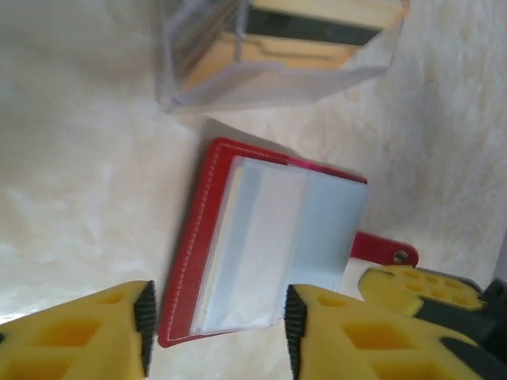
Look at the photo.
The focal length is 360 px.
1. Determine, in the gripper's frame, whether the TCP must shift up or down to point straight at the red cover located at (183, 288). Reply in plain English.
It's down.
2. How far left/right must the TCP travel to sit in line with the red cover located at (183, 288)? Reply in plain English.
About 18 mm left.
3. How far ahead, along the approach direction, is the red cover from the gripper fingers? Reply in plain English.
Approx. 58 mm.
